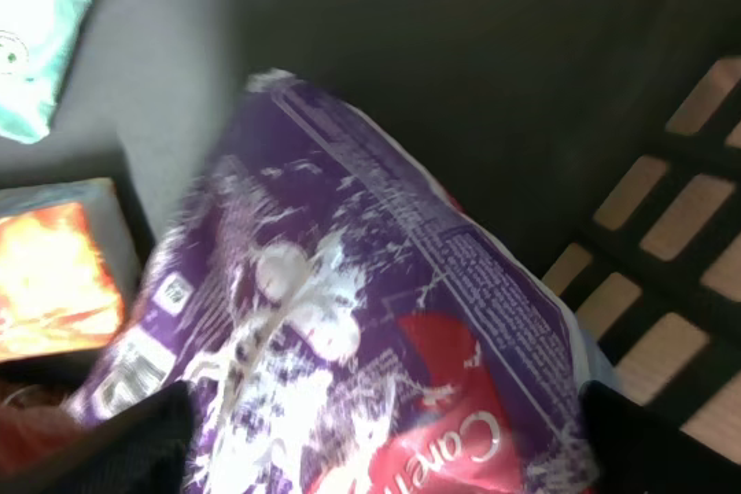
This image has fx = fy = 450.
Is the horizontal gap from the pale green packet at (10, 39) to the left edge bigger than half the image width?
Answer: no
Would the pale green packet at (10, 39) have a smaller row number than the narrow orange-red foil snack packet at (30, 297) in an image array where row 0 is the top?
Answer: yes
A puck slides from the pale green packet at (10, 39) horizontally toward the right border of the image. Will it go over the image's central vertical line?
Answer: yes
